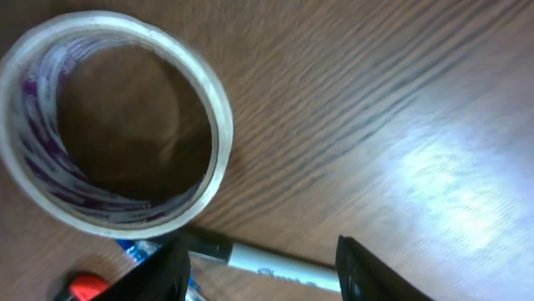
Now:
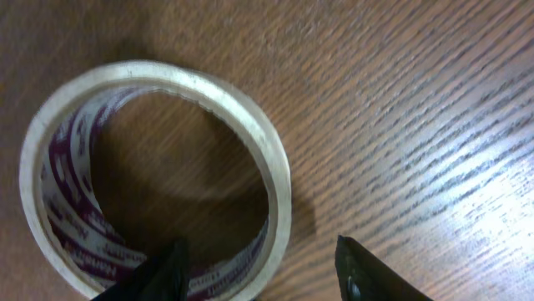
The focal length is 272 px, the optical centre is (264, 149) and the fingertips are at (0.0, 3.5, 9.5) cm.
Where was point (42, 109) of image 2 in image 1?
[13, 48]
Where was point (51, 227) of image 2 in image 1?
[23, 157]
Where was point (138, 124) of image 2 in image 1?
[103, 74]
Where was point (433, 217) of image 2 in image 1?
[343, 155]
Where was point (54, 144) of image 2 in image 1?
[24, 83]
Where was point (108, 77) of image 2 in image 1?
[75, 24]
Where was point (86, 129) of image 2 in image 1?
[53, 74]
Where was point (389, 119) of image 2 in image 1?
[310, 76]
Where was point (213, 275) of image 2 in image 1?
[166, 205]
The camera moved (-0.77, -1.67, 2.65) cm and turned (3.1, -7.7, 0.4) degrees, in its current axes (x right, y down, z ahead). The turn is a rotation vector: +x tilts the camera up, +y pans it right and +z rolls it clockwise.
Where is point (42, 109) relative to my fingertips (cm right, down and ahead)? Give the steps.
Same point in image 1: (13, 48)
Lens distortion: small
With the camera's turn undone = (13, 48) rotated by (-3.1, 7.7, -0.4) degrees = (76, 75)
Parallax in x = 76 - 42 = 34 px
Pixels from centre = 76 - 264 = -188 px
Depth = (focal length · move right - pixels from centre · move ahead) / parallax = (272 · (-0.77) - (-188) · 2.65) / 34 = (-209.44 - (-498.2)) / 34 = 288.76 / 34 = 8.5 cm
Right of the camera = (x - centre x) · depth / focal length = (42 - 264) · 8.5 / 272 = -6.9 cm
Down from the camera = (y - centre y) · depth / focal length = (109 - 149) · 8.5 / 272 = -1.2 cm
Offset = (right, down, depth) - fingertips = (-6.9, -1.2, 8.5) - (0.0, 3.5, 9.5) = (-6.9, -4.7, -1.0) cm
Would the fingertips close on that exact spot? no
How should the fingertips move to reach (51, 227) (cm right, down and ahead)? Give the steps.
Same point in image 1: (23, 157)
Lens distortion: small
With the camera's turn undone = (23, 157) rotated by (-3.1, 7.7, -0.4) degrees = (81, 172)
Parallax in y = 172 - 227 = -55 px
Pixels from centre = 172 - 149 = 23 px
Depth = (focal length · move down - pixels from centre · move ahead) / parallax = (272 · (-1.67) - 23 · 2.65) / (-55) = (-454.24 - 60.95) / (-55) = -515.19 / (-55) = 9.4 cm
Right of the camera = (x - centre x) · depth / focal length = (51 - 264) · 9.4 / 272 = -7.4 cm
Down from the camera = (y - centre y) · depth / focal length = (227 - 149) · 9.4 / 272 = 2.7 cm
Offset = (right, down, depth) - fingertips = (-7.4, 2.7, 9.4) - (0.0, 3.5, 9.5) = (-7.4, -0.8, -0.1) cm
Would the fingertips close on that exact spot? no
